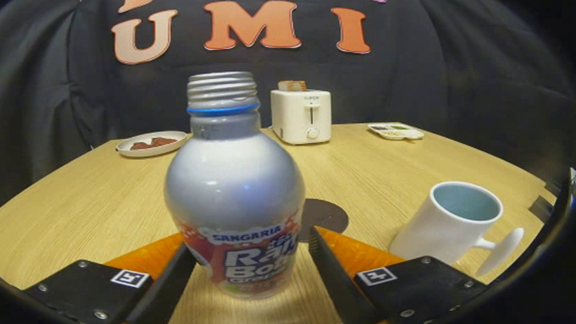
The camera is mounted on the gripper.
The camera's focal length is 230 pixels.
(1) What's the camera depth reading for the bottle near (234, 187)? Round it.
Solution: Approximately 8 cm.
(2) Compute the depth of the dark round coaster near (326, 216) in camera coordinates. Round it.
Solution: It's roughly 22 cm from the lens.
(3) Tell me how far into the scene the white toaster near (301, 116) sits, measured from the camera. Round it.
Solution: It's 46 cm away.
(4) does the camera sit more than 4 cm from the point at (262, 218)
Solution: Yes
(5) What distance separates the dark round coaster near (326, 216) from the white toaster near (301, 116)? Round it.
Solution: 30 cm
